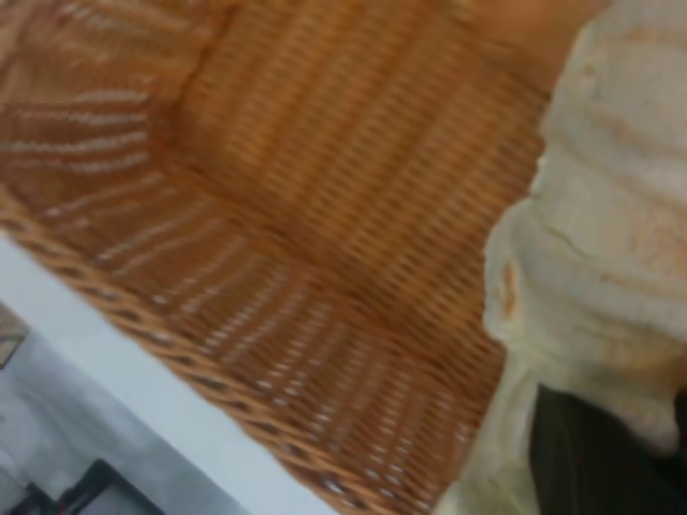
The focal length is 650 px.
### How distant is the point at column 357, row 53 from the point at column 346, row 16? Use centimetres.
1.6 cm

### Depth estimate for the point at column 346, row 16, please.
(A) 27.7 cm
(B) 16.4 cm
A

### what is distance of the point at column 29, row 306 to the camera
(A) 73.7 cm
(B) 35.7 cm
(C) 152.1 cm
B

